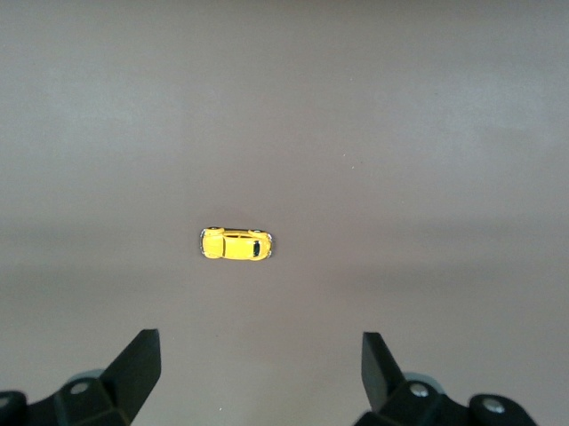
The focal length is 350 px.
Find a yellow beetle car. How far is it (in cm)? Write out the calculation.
Location: (220, 243)
Opposite edges: (200, 241), (271, 246)
Size in pixels = √((271 - 200)² + (246 - 241)²) = 71 px
Actual size ≈ 11.2 cm
Distance from the camera = focal length × actual size / size in pixels = 350 × 11.2 / 71 = 55.2 cm
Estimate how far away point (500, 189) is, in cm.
54.1
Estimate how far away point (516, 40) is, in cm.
50.4
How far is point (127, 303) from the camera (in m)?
0.57
